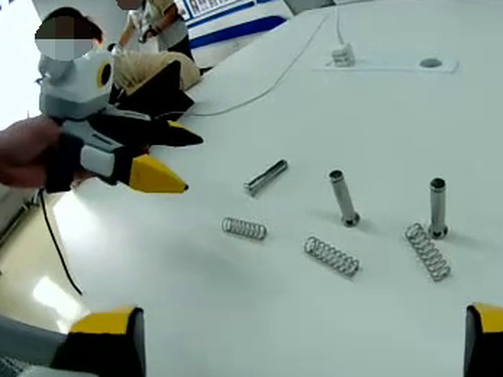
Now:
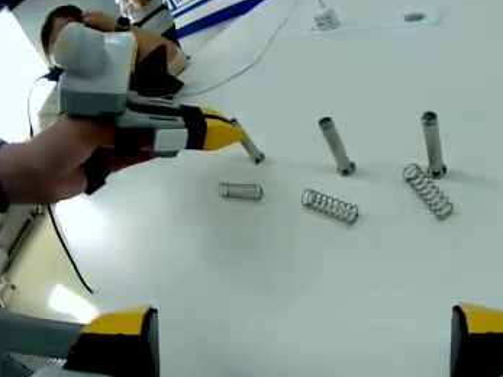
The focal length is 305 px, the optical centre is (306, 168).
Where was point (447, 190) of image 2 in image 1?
[446, 252]
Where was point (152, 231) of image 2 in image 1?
[152, 253]
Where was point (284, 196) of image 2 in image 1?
[287, 240]
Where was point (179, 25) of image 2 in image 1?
[192, 36]
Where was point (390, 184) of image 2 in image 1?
[392, 240]
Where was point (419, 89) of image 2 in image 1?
[429, 143]
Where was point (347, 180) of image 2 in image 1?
[350, 231]
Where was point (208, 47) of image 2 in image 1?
[221, 65]
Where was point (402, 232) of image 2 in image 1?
[399, 290]
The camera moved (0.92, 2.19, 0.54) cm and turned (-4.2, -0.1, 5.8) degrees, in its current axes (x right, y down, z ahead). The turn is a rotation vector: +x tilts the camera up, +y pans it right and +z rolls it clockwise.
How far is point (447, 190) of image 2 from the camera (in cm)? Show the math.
In image 1: (446, 252)
Lens distortion: too large to triangulate
Depth ≈ 21.4 cm
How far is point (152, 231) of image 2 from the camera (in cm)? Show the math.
In image 1: (152, 253)
Lens distortion: too large to triangulate
Depth ≈ 32.8 cm
